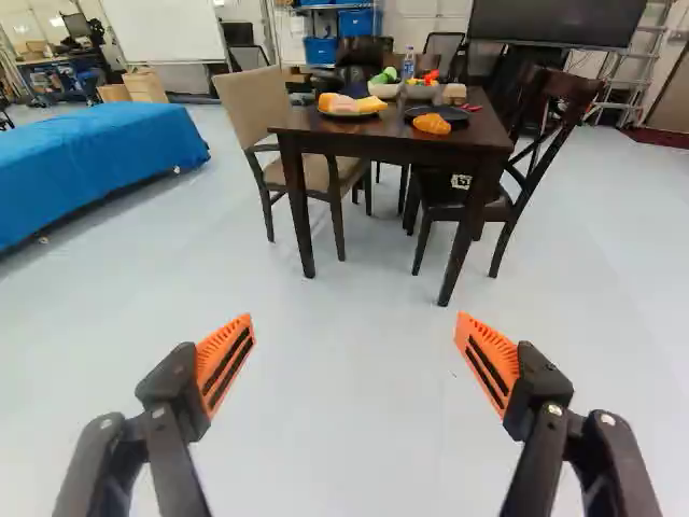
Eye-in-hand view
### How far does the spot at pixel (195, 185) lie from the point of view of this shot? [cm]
204.0

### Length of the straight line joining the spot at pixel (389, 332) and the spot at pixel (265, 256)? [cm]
78.2

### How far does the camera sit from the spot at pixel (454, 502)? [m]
0.655

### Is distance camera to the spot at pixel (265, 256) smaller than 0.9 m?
no

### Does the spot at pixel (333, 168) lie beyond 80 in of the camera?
no

